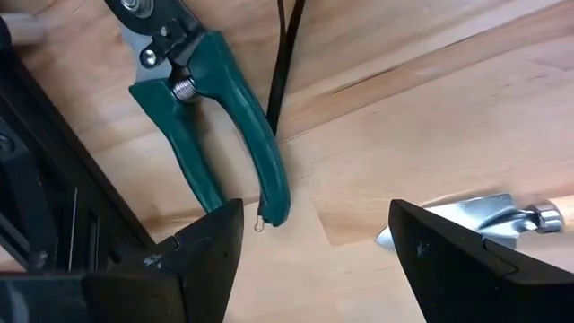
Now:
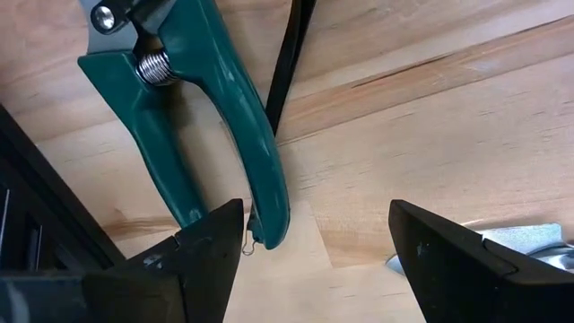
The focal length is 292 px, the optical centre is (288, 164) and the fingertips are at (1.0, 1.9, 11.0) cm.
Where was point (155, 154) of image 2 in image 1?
[186, 157]
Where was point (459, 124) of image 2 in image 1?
[416, 117]
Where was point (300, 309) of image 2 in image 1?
[305, 285]
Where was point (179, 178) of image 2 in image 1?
[205, 172]
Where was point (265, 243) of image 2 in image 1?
[272, 223]
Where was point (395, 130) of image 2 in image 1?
[367, 125]
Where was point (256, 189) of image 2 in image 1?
[263, 181]
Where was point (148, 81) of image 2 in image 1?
[180, 99]
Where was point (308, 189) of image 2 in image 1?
[306, 177]
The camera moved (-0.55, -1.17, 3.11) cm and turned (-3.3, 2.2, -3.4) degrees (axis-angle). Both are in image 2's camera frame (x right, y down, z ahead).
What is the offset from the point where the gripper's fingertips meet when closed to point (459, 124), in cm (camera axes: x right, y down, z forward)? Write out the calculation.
Same point in image 1: (416, 117)
Lens distortion: small
Without the rotation = (416, 117) rotated by (3.3, -2.2, 3.4) degrees = (407, 108)
Disparity in x = 407 - 459 = -52 px
Pixels from centre = 407 - 288 = 119 px
Depth = (focal length * move right - pixels from centre * move ahead) / disparity = (292 * (-0.55) - 119 * 3.11) / (-52) = (-160.6 - 370.09) / (-52) = -530.69 / (-52) = 10.2 cm
Right of the camera = (x - centre x) * depth / focal length = (459 - 288) * 10.2 / 292 = 6.0 cm
Down from the camera = (y - centre y) * depth / focal length = (124 - 164) * 10.2 / 292 = -1.4 cm
Offset = (right, down, depth) - fingertips = (6.0, -1.4, 10.2) - (1.0, 1.9, 11.0) = (5.0, -3.3, -0.8) cm
Between the fingers? no
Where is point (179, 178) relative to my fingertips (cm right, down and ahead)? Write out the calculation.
Same point in image 1: (205, 172)
Lens distortion: small
Without the rotation = (205, 172) rotated by (3.3, -2.2, 3.4) degrees = (193, 150)
Disparity in y = 150 - 178 = -28 px
Pixels from centre = 150 - 164 = -14 px
Depth = (focal length * move down - pixels from centre * move ahead) / disparity = (292 * (-1.17) - (-14) * 3.11) / (-28) = (-341.64 - (-43.54)) / (-28) = -298.1 / (-28) = 10.6 cm
Right of the camera = (x - centre x) * depth / focal length = (179 - 288) * 10.6 / 292 = -4.0 cm
Down from the camera = (y - centre y) * depth / focal length = (178 - 164) * 10.6 / 292 = 0.5 cm
Offset = (right, down, depth) - fingertips = (-4.0, 0.5, 10.6) - (1.0, 1.9, 11.0) = (-5.0, -1.4, -0.4) cm
Between the fingers? maybe
